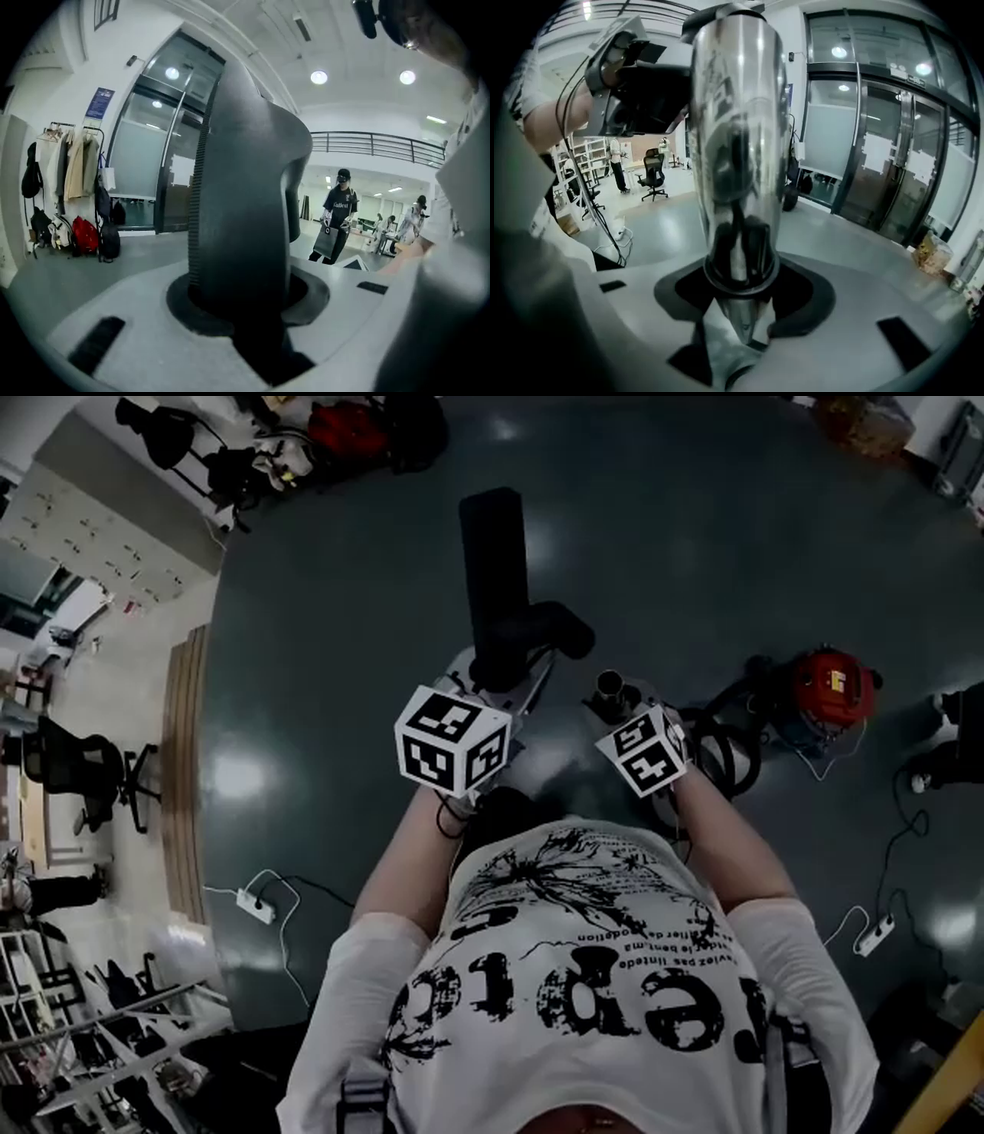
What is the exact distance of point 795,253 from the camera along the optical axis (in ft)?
3.63

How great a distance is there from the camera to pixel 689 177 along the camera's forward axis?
4084 mm

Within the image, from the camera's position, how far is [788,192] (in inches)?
71.38

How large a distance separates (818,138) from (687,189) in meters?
3.32

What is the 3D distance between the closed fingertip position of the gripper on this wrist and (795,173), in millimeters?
1839

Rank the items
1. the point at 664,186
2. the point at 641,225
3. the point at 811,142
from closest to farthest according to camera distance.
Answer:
the point at 641,225 → the point at 811,142 → the point at 664,186

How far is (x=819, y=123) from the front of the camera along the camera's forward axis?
172.9 centimetres

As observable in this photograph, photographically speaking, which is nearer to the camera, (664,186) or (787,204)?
(787,204)

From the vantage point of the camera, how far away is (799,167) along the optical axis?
88.53 inches

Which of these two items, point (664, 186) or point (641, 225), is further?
point (664, 186)

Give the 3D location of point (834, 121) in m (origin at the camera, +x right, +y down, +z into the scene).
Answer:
(1.629, -1.295, 1.524)

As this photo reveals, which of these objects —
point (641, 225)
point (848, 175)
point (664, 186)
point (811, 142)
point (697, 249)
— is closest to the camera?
point (697, 249)

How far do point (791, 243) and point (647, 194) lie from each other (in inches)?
134.72

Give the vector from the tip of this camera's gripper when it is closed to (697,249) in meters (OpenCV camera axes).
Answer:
(-0.477, 0.544, 1.008)

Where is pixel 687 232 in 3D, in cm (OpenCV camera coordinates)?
(-69.3, 48.0, 132.7)

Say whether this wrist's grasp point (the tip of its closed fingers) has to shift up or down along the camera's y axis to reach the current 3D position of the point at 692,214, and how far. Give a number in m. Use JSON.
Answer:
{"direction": "down", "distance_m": 0.267}

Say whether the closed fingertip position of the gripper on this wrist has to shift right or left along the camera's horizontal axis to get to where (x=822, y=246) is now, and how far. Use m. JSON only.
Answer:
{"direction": "right", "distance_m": 0.989}

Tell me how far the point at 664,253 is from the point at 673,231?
1.200ft

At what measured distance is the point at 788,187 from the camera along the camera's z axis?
72.25 inches

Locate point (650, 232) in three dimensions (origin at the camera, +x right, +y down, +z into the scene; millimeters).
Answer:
(-1210, 504, 1241)

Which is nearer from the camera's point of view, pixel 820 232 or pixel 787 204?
pixel 820 232

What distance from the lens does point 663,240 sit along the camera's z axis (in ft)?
3.79

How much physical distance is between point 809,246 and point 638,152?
7897mm

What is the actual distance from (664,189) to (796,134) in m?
3.48

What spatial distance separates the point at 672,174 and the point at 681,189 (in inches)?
79.03

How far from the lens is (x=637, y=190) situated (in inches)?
105.62

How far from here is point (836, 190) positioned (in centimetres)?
184.6
